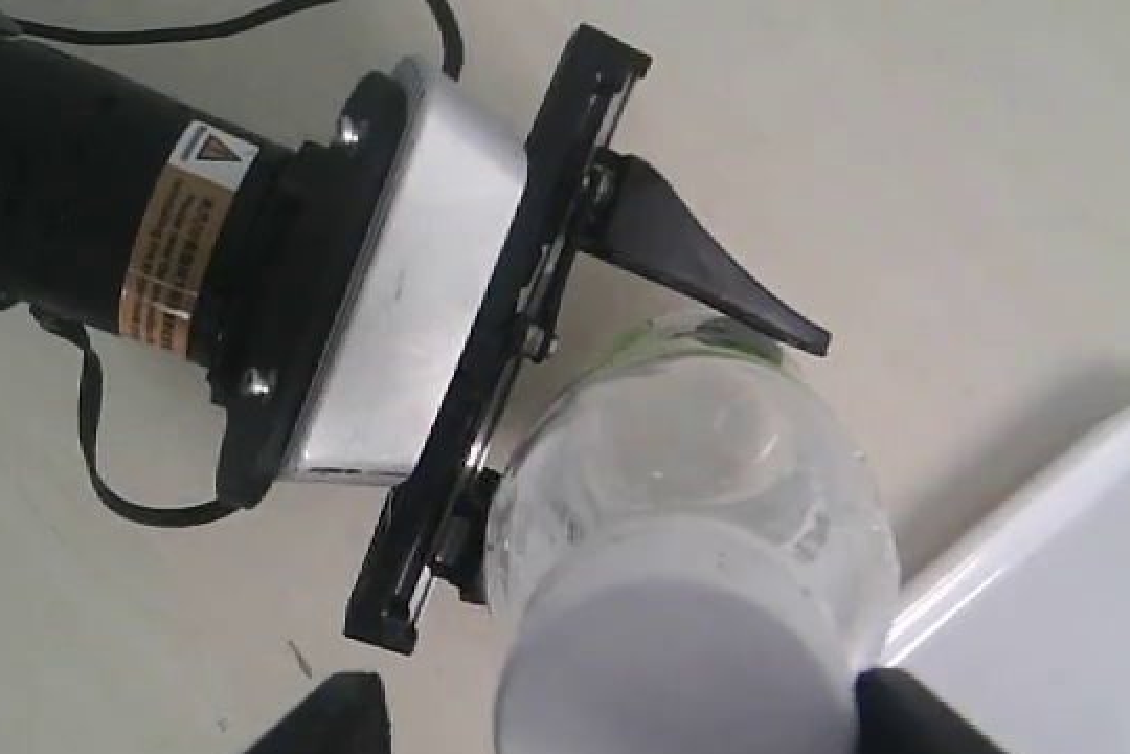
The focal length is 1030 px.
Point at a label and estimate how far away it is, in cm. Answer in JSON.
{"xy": [210, 160], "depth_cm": 23.5}
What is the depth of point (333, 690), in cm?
10.9
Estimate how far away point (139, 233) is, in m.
0.229
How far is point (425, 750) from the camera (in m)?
0.334
